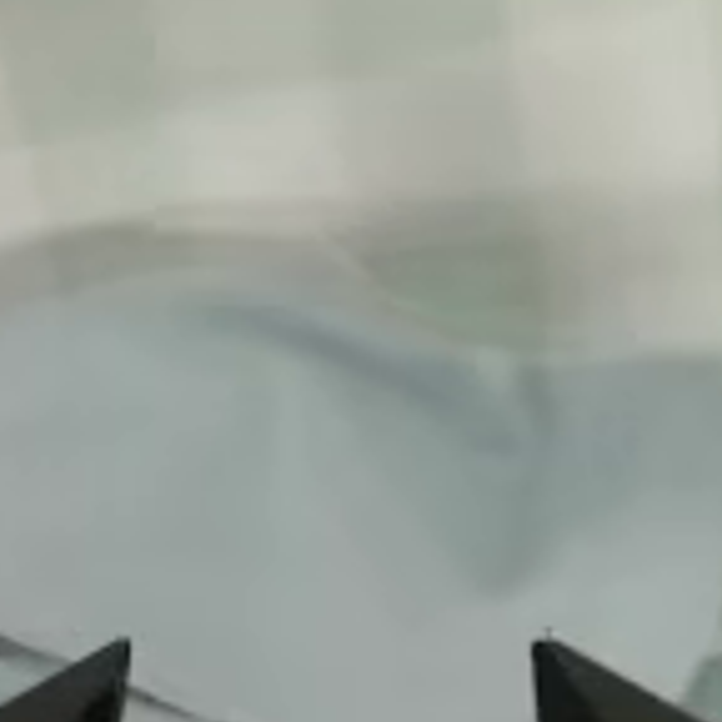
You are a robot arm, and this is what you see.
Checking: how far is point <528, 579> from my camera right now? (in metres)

0.299 m.

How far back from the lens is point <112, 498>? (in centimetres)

32.0 cm.

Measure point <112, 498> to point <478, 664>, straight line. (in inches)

4.4 in.

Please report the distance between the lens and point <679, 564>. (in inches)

11.3 in.

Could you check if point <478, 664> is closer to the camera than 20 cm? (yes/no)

No.

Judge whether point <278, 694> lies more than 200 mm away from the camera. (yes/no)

Yes.

